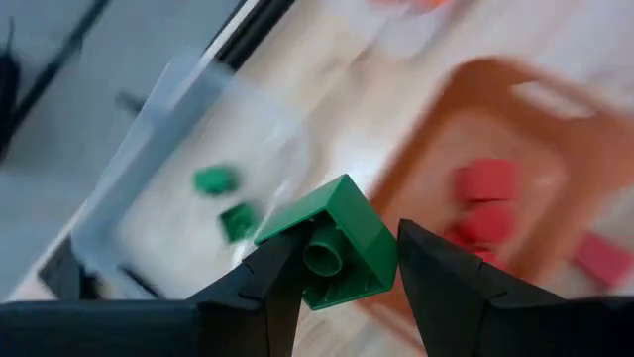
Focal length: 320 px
After turning the image a quarter turn counterclockwise, would the green block at 351,227 sit below or above the red block at 487,178?
below
Nudging the red block at 487,178 sideways with fingers on its right side in the camera's view: toward the gripper or away from the gripper?
toward the gripper
